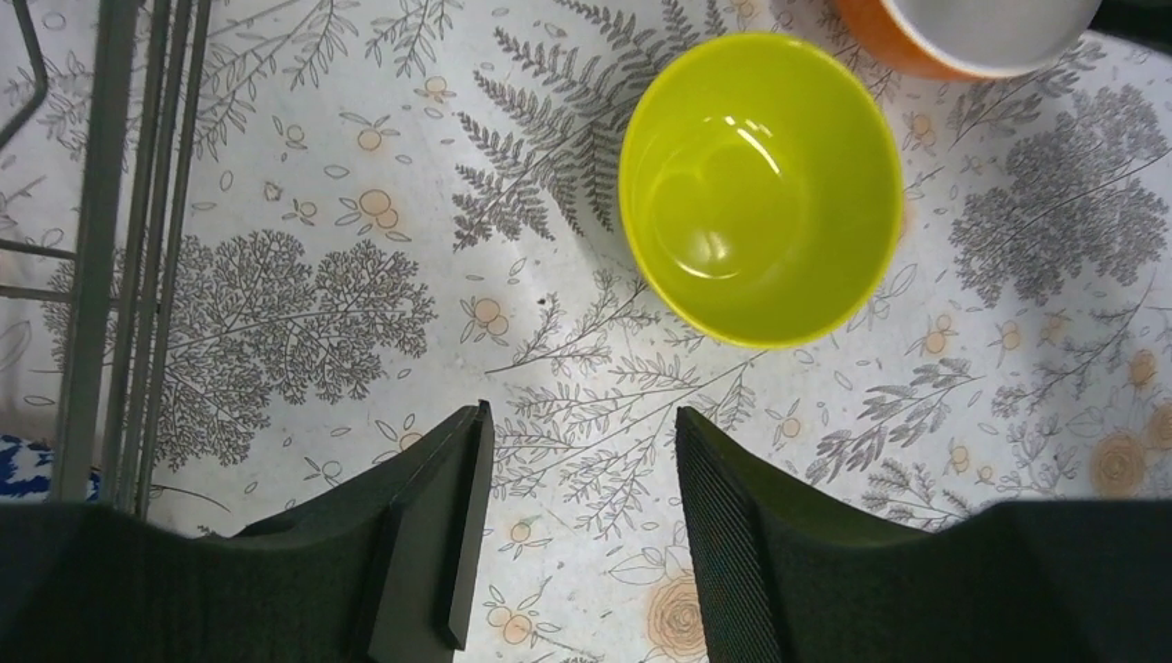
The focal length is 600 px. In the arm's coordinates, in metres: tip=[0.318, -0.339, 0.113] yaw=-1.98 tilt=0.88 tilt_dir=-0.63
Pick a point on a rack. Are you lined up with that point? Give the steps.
Rack: pixel (131, 394)
Where the gripper would land if lowered vertically: (520, 377)
Gap right in the picture ≈ -0.142 m
Gap up in the picture ≈ -0.004 m
Picture right, in the arm's axes = (cos(yaw), sin(yaw)) = (cos(-1.98), sin(-1.98)) = (-0.398, -0.917)
Picture up, in the arm's axes = (-sin(yaw), cos(yaw)) = (0.917, -0.398)
Move = gap right × picture right + gap up × picture up = -0.142 × (-0.398, -0.917) + (-0.004) × (0.917, -0.398) = (0.053, 0.132) m
Goal = tip + move = (0.318, -0.339) + (0.053, 0.132) = (0.371, -0.207) m
Length of the move = √(0.053² + 0.132²) = 0.142 m
Lined up (within 0.02 m)? 0.142 ≥ 0.02, so no
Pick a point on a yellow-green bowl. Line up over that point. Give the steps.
Yellow-green bowl: pixel (763, 189)
Where the gripper would land if lowered vertically: (520, 377)
Gap right in the picture ≈ 0.104 m
Gap up in the picture ≈ 0.082 m
Picture right, in the arm's axes = (cos(yaw), sin(yaw)) = (cos(-1.98), sin(-1.98)) = (-0.398, -0.917)
Picture up, in the arm's axes = (-sin(yaw), cos(yaw)) = (0.917, -0.398)
Move = gap right × picture right + gap up × picture up = 0.104 × (-0.398, -0.917) + 0.082 × (0.917, -0.398) = (0.034, -0.128) m
Goal = tip + move = (0.318, -0.339) + (0.034, -0.128) = (0.352, -0.467) m
Length of the move = √(0.034² + (-0.128)²) = 0.132 m
Lined up already (within 0.02 m)? 0.132 ≥ 0.02, so no
